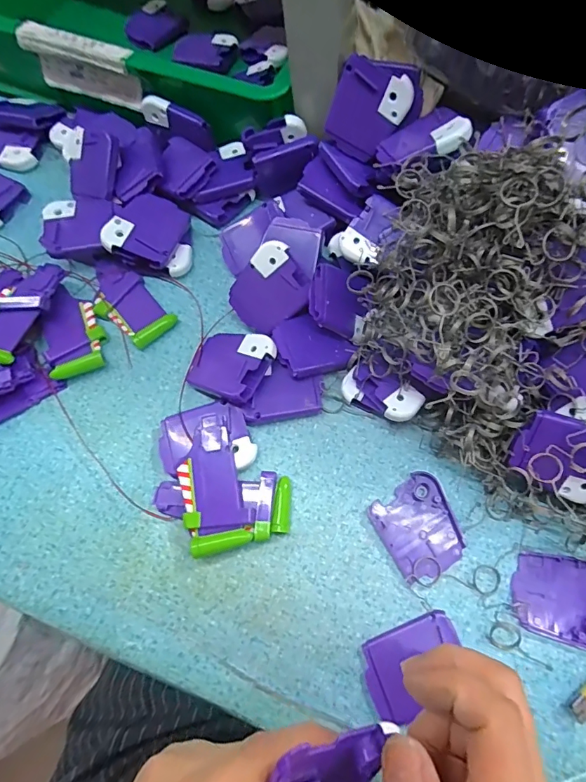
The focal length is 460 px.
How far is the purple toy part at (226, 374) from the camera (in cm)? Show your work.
Edge pixels: (256, 333), (223, 401)
Real span ≈ 5.6 cm
Span in pixels = sqrt((256 - 223)^2 + (401 - 333)^2) = 76 px
Distance from the camera = focal length * real span / span in pixels = 460 * 5.6 / 76 = 33.9 cm
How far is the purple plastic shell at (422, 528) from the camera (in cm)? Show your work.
Edge pixels: (397, 486), (447, 570)
Real span ≈ 6.6 cm
Span in pixels = sqrt((447 - 397)^2 + (570 - 486)^2) = 98 px
Distance from the camera = focal length * real span / span in pixels = 460 * 6.6 / 98 = 31.0 cm
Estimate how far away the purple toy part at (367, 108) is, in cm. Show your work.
Edge pixels: (390, 62), (360, 161)
Real span ≈ 7.8 cm
Span in pixels = sqrt((390 - 360)^2 + (161 - 62)^2) = 103 px
Distance from the camera = focal length * real span / span in pixels = 460 * 7.8 / 103 = 34.8 cm
